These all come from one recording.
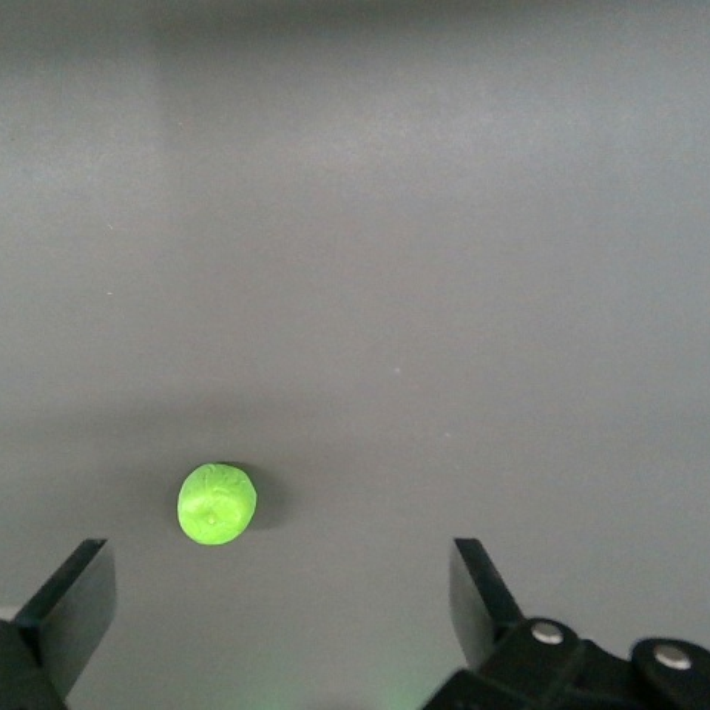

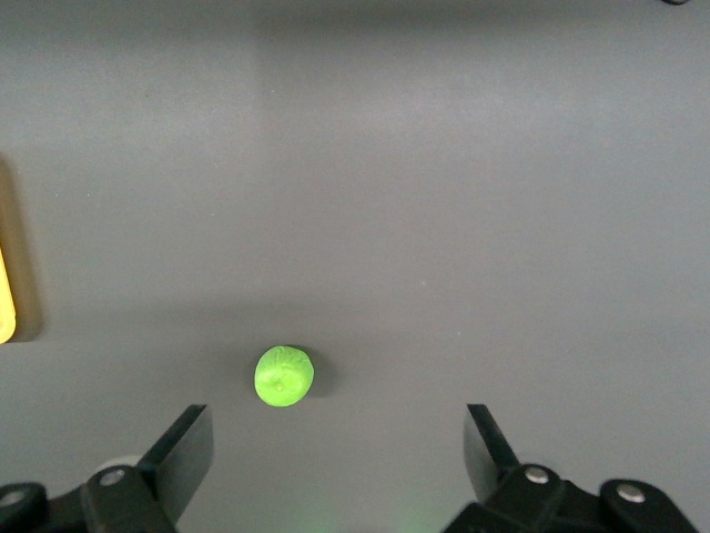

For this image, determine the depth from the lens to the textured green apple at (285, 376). ~541 mm
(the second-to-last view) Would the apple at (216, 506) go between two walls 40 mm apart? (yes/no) no
